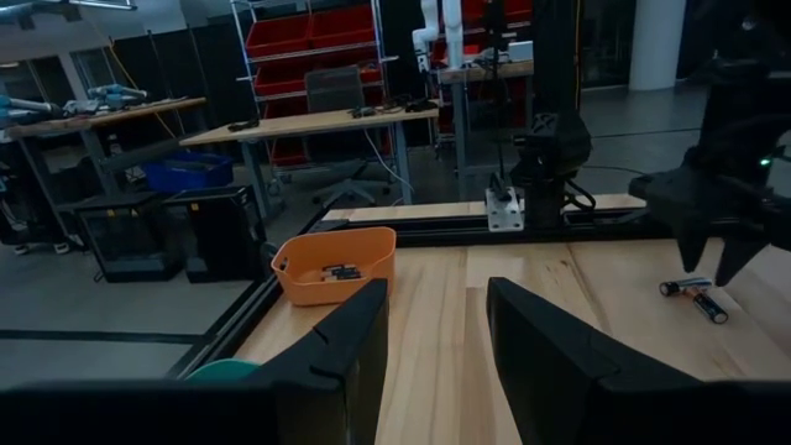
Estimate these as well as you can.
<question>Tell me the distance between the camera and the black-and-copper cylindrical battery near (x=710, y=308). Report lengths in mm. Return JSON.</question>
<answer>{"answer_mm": 392}</answer>
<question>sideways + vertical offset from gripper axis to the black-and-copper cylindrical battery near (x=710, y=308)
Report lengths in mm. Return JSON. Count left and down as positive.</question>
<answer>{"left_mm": -298, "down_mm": 155}</answer>
